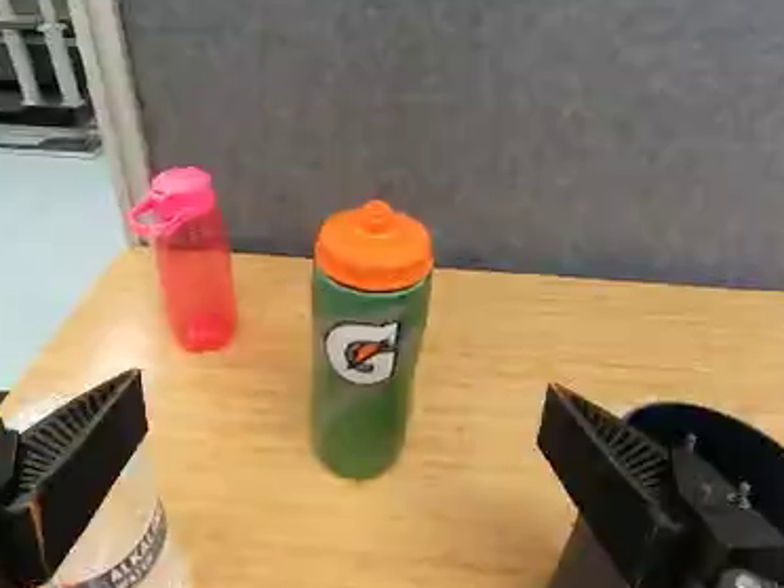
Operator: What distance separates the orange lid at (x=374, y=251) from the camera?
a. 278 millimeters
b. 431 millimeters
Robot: a.
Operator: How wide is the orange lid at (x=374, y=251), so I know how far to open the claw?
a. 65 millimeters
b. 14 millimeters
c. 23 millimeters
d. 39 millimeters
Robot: a.
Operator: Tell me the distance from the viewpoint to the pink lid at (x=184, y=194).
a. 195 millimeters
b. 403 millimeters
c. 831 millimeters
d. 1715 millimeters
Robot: b.
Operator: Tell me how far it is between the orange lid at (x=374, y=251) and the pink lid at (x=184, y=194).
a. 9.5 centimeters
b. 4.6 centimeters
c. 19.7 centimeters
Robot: c.
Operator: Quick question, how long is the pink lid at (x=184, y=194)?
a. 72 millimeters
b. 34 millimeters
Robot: a.
